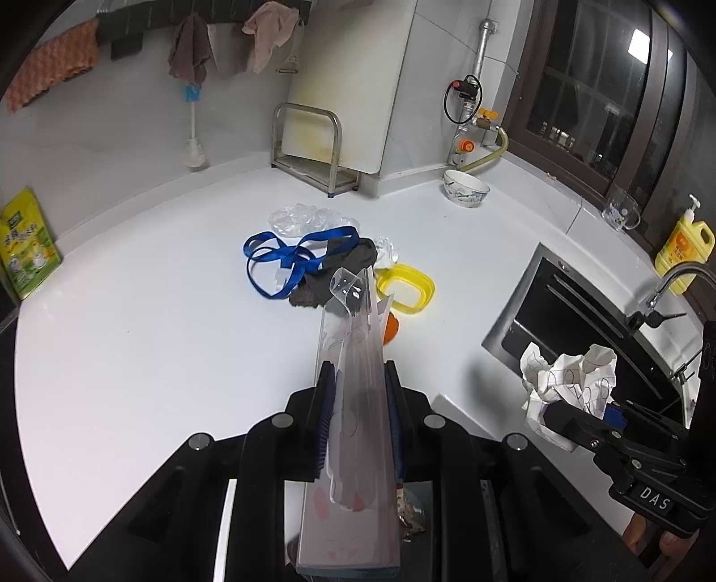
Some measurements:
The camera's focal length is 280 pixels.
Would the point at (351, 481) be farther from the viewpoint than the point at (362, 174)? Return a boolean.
false
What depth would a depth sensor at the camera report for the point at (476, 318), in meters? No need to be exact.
roughly 0.35 m
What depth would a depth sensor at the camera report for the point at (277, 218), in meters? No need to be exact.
roughly 0.39 m
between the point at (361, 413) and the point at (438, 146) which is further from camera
the point at (438, 146)
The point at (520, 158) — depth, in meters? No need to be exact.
roughly 0.63 m
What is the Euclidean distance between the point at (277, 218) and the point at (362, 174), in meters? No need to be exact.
roughly 0.23 m
